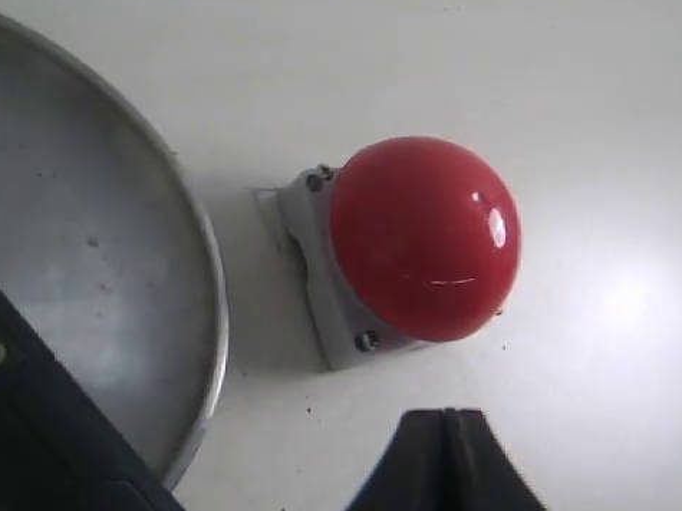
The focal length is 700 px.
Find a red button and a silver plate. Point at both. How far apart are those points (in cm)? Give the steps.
Red button: pixel (422, 214), depth ~ 26.7 cm
Silver plate: pixel (101, 247), depth ~ 25.0 cm
Difference in the image plane ~ 11.3 cm
Depth difference = 26.7 - 25.0 = 1.7 cm
Straight-line distance = sqrt(difference in the image plane**2 + depth difference**2) = sqrt(11.3**2 + 1.7**2) = 11.4 cm
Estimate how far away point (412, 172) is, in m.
0.27
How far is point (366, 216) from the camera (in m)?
0.27
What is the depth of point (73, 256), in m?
0.24
